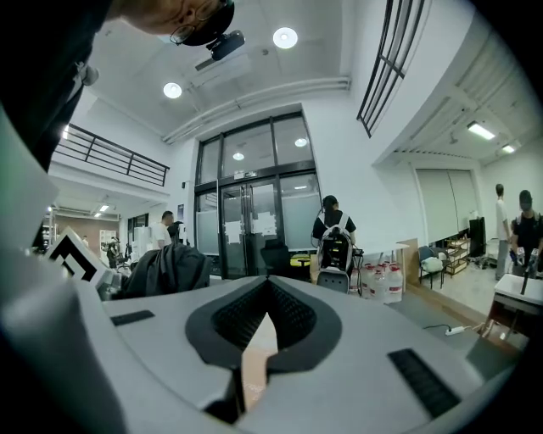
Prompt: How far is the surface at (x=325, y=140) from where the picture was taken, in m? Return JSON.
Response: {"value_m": 2.42}

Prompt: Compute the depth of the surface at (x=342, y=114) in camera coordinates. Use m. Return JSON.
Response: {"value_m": 2.34}

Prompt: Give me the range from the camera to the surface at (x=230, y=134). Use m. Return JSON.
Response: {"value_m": 3.54}

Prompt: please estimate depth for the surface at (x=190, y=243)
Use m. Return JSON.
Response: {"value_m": 3.27}

